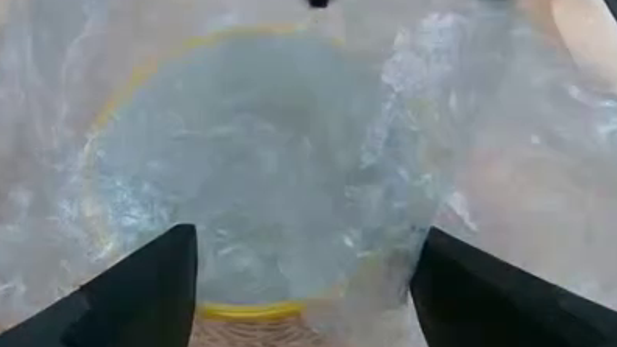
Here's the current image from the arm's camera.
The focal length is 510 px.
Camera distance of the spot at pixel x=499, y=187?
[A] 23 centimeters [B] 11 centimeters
A
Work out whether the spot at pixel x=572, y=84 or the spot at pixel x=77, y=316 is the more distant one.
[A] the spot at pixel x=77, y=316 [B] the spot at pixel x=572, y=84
B
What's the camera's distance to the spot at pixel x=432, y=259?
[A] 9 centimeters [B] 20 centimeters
A
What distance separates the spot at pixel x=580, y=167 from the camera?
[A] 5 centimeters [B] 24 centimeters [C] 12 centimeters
B
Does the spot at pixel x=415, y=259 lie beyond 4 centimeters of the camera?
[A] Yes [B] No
A
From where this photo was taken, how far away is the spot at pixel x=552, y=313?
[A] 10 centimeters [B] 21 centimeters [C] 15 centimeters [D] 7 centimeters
D
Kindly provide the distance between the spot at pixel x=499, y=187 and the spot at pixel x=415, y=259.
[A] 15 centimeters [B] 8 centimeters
A
